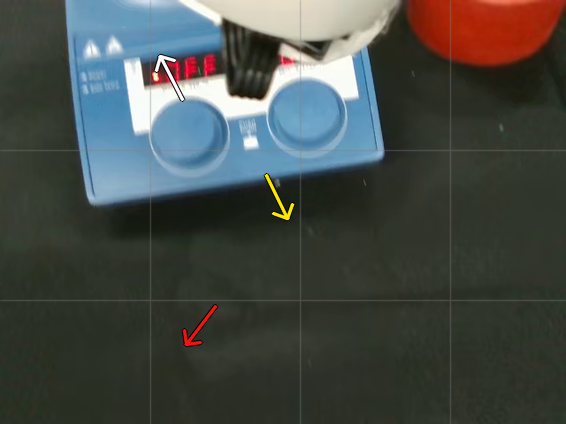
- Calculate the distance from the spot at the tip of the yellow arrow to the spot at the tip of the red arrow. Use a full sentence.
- distance from the spot at the tip of the yellow arrow to the spot at the tip of the red arrow is roughly 85 millimetres
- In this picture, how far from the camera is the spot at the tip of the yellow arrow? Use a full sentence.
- The camera sees the spot at the tip of the yellow arrow at a depth of 295 millimetres.
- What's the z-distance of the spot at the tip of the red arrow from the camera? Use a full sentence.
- Looking through the camera, the spot at the tip of the red arrow is about 269 millimetres away.
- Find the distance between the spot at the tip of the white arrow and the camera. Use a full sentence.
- The spot at the tip of the white arrow lies at roughly 293 millimetres from the camera.
